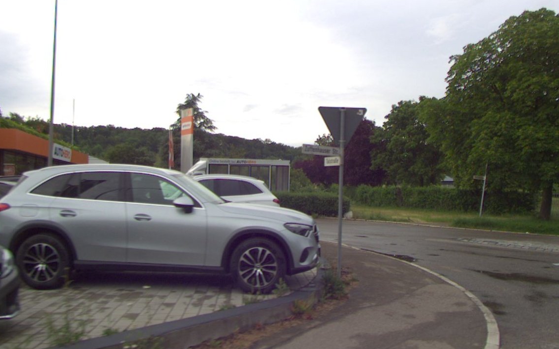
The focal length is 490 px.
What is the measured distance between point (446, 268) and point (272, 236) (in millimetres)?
5055

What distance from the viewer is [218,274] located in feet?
24.1

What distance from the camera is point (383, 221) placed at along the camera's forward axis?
899 inches

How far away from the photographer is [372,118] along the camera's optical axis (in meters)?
56.4

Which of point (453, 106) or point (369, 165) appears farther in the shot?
point (369, 165)

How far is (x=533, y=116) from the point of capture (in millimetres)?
22694

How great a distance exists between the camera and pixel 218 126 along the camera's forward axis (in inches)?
2588

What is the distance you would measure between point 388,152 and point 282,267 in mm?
47642

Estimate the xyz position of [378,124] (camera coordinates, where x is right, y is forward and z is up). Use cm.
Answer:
(1088, 5456, 525)

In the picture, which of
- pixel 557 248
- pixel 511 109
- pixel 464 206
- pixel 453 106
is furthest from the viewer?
pixel 464 206

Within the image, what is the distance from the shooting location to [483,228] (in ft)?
69.9

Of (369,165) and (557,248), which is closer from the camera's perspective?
(557,248)

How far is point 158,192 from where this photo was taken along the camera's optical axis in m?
7.87

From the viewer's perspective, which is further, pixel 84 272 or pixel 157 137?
pixel 157 137

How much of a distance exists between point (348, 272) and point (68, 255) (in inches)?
192

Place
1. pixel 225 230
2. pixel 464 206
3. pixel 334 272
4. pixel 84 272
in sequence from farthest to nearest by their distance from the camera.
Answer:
pixel 464 206 > pixel 334 272 > pixel 84 272 > pixel 225 230

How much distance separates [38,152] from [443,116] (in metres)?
27.4

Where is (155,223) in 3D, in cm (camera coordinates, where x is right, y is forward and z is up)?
(-163, 628, -62)

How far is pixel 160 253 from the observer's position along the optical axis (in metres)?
6.26

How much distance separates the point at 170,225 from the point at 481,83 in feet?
72.0

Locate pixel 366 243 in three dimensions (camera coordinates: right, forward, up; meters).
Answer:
(2.53, 14.30, -1.96)

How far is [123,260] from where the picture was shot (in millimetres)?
6274

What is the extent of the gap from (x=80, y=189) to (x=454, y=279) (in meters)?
6.47
